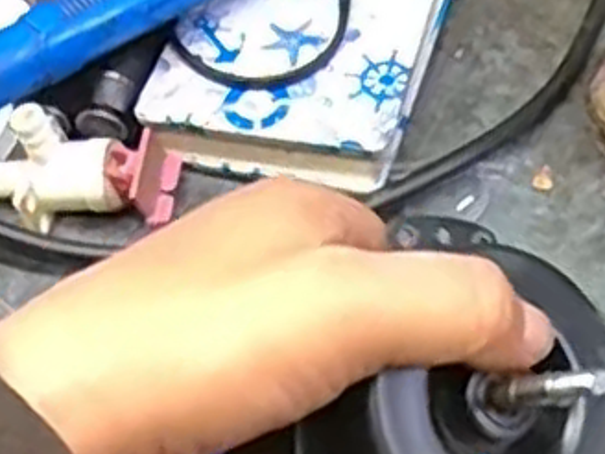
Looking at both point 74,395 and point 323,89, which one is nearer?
point 74,395

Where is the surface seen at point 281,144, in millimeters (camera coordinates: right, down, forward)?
(-8, -30, 410)

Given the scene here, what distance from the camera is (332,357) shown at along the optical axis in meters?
0.260

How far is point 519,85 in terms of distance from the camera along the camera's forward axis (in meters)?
0.459

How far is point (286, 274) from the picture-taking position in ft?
0.867

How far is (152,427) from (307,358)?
0.038 metres

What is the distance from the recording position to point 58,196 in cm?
40.9

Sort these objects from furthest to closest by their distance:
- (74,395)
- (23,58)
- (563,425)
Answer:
(23,58) → (563,425) → (74,395)

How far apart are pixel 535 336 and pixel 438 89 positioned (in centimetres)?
19.1

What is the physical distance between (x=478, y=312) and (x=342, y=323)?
0.111 feet

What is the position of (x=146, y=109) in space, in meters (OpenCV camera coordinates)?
(-0.058, -0.043, 0.420)

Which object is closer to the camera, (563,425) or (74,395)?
(74,395)

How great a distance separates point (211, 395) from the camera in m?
0.255

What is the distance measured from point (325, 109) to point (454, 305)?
6.35 inches

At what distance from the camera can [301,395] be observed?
0.868 feet

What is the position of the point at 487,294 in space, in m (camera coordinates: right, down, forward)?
(0.044, 0.016, 0.271)

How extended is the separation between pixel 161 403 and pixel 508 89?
255mm

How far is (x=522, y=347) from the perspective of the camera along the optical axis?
0.927 feet

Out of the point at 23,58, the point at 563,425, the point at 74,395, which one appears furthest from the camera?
the point at 23,58

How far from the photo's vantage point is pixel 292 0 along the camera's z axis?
45.1cm

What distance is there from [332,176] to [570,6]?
0.144m

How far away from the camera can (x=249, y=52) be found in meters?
0.437
